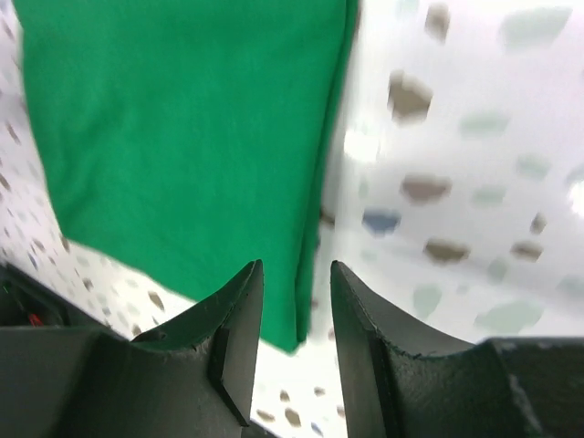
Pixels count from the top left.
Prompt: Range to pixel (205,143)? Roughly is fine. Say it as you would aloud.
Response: one hundred ninety-four millimetres

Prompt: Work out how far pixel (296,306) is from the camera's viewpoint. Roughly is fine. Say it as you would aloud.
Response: two hundred seven millimetres

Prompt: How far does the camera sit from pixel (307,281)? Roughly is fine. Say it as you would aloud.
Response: two hundred four millimetres

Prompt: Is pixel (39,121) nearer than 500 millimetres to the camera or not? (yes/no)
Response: yes

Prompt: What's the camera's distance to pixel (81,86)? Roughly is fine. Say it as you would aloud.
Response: two hundred twenty-one millimetres

